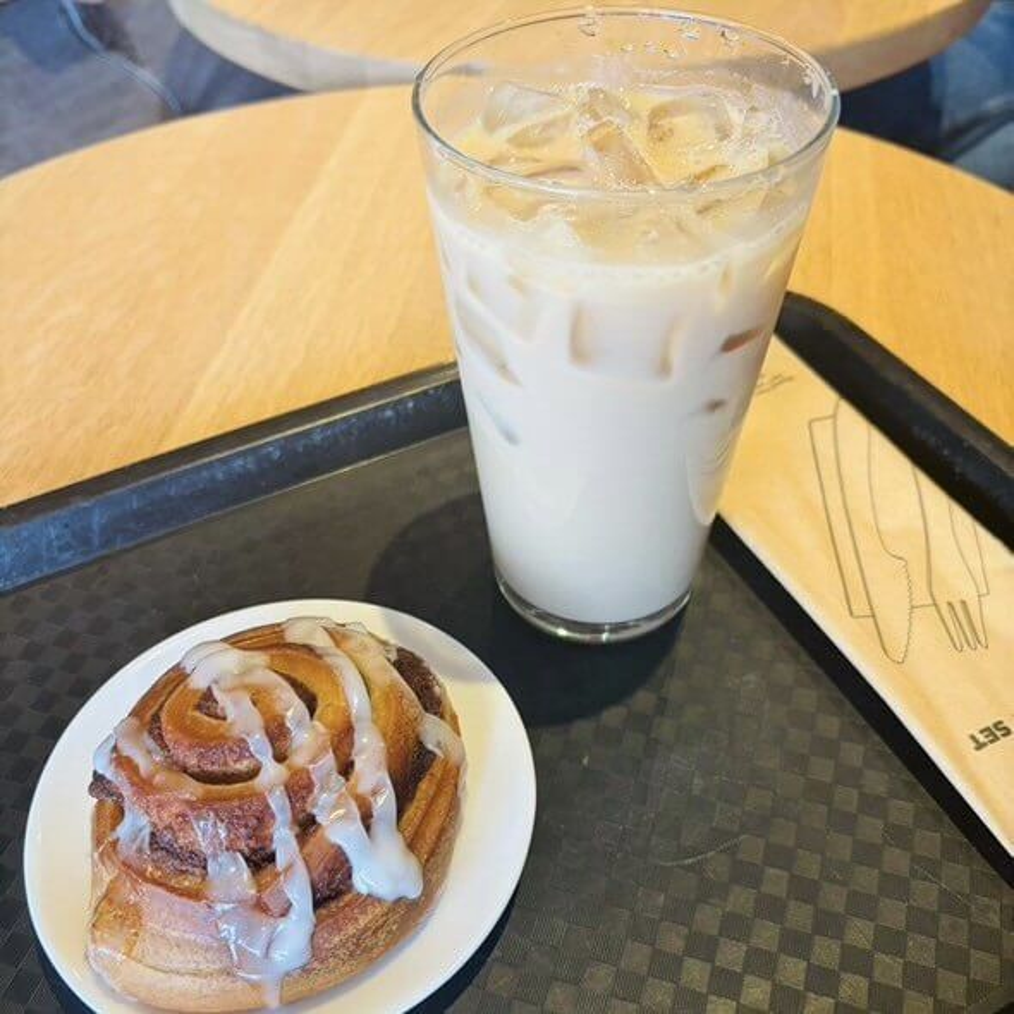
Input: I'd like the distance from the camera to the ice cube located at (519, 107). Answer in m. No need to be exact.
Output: Roughly 0.39 meters from the viewpoint.
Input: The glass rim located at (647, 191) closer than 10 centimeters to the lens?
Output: no
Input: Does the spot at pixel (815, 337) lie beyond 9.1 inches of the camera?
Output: yes
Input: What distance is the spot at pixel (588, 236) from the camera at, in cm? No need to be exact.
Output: Approximately 34 centimeters.
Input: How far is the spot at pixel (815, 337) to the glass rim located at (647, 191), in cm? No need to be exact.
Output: Best guess: 17 centimeters.
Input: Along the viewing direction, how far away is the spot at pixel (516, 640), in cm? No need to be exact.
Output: The camera is 42 centimeters from the spot at pixel (516, 640).
